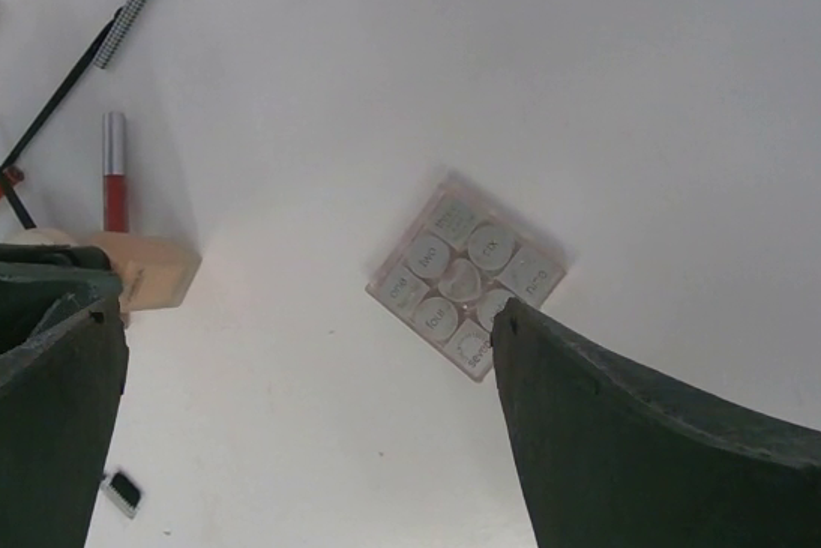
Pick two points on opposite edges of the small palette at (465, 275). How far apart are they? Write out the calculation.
True span ≈ 6.7 cm
Opposite edges: (419, 334), (509, 221)
Span in pixels = √((509 - 419)² + (334 - 221)²) = 144 px
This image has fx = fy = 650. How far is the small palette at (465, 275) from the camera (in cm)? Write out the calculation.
Distance from the camera = focal length × true span / span in pixels = 650 × 6.7 / 144 = 30.2 cm
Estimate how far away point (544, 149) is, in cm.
29.9
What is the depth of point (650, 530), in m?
0.080
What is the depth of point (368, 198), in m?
0.333
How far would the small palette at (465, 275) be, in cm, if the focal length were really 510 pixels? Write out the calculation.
Distance from the camera = focal length × true span / span in pixels = 510 × 6.7 / 144 = 23.7 cm
